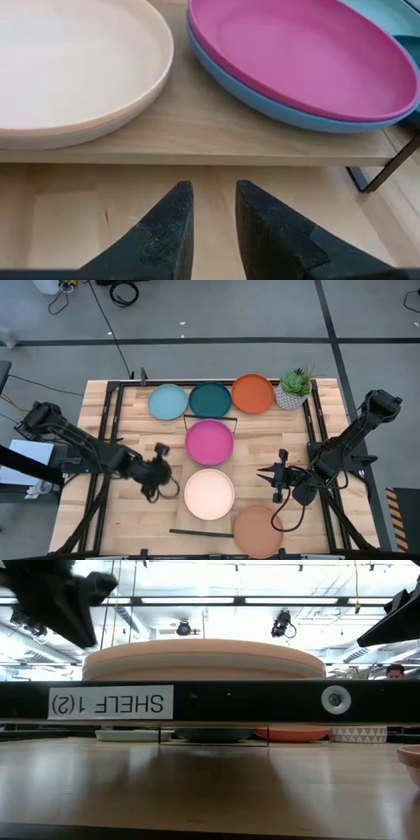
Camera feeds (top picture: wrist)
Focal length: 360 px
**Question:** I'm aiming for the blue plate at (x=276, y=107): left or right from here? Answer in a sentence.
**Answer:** For alignment with the blue plate at (x=276, y=107), the direction of travel is right.

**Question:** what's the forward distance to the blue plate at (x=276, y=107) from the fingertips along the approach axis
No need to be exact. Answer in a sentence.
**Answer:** Projected onto the approach axis, the distance from the fingertips to the blue plate at (x=276, y=107) comes to 0.13 metres.

